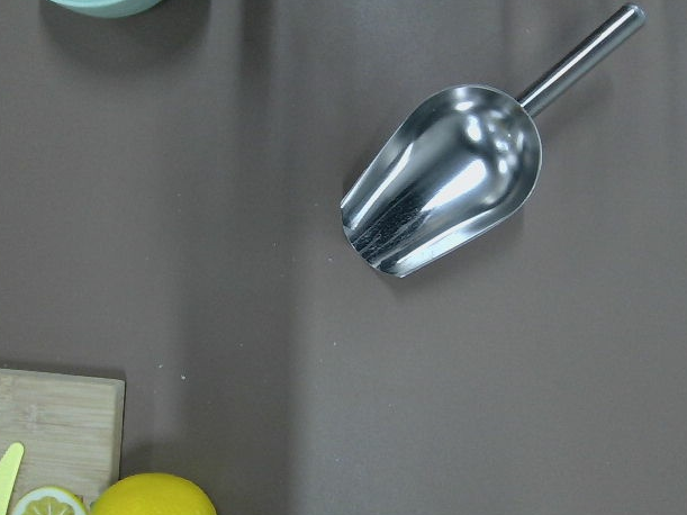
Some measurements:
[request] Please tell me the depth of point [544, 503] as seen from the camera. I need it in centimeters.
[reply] 38.0 cm
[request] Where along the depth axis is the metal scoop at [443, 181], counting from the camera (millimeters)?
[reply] 361 mm
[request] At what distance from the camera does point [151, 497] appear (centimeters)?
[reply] 34.6 cm
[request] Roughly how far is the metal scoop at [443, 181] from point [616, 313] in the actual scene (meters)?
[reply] 0.161 m
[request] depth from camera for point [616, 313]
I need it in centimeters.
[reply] 37.9 cm
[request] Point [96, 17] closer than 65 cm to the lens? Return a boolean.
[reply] true
